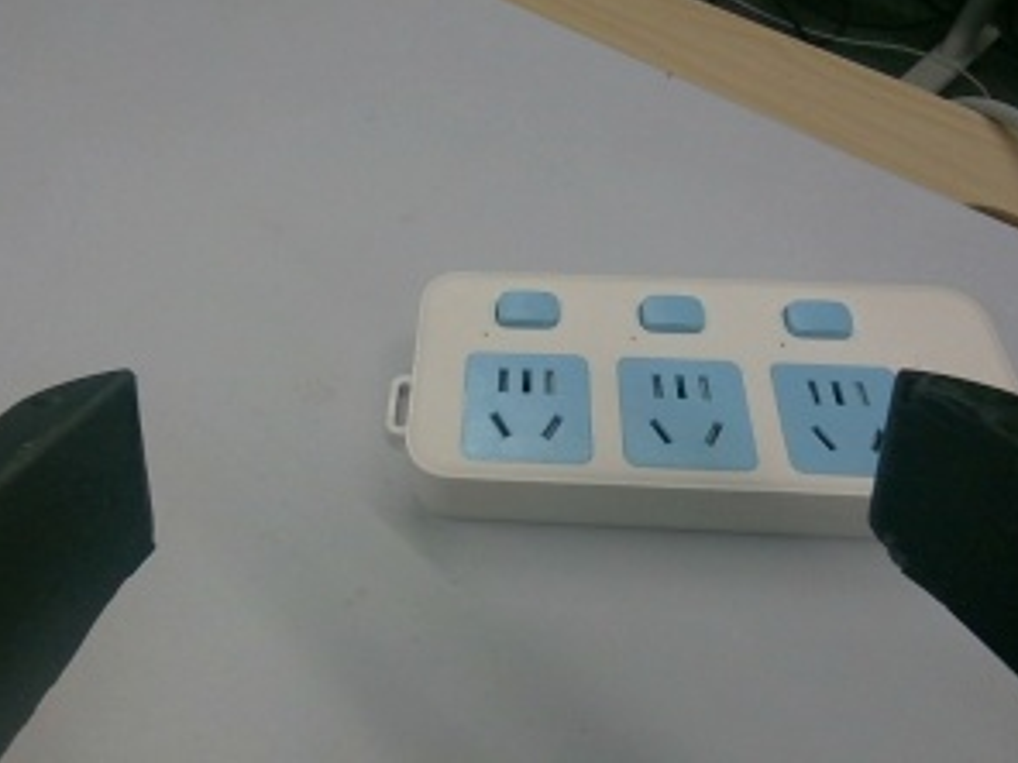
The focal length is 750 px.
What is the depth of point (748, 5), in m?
1.51
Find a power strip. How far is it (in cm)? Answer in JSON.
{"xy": [668, 403], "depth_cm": 20.1}
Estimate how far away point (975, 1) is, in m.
1.27
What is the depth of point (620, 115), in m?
0.32
